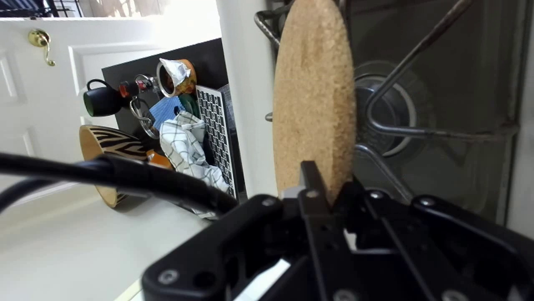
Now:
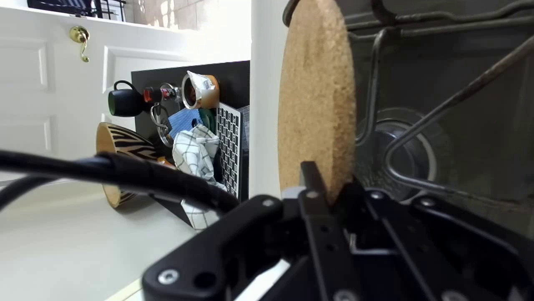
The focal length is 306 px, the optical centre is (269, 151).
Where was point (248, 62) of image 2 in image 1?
[219, 40]
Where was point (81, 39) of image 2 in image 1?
[42, 43]
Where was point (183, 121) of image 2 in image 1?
[165, 110]
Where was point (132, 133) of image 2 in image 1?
[115, 132]
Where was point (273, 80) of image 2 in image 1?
[247, 54]
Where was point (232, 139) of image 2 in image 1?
[217, 120]
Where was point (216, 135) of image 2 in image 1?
[201, 119]
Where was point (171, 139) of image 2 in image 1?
[156, 130]
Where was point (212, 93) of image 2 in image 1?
[189, 78]
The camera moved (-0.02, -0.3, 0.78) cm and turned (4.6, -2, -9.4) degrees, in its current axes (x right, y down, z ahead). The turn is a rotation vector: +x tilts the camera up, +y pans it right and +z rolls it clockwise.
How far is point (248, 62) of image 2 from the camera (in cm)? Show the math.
Same point in image 1: (219, 40)
Lens distortion: small
Without the rotation = (219, 40) rotated by (-4.6, 2, 9.4) degrees = (247, 62)
Parallax in x = 247 - 248 = -1 px, too small to triangulate
Depth by eye ≈ 65.8 cm
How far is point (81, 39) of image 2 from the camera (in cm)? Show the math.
Same point in image 1: (42, 43)
Lens distortion: small
Without the rotation = (42, 43) rotated by (-4.6, 2, 9.4) degrees = (82, 39)
Parallax in x = 82 - 81 = 1 px, too small to triangulate
Depth by eye ≈ 117.4 cm
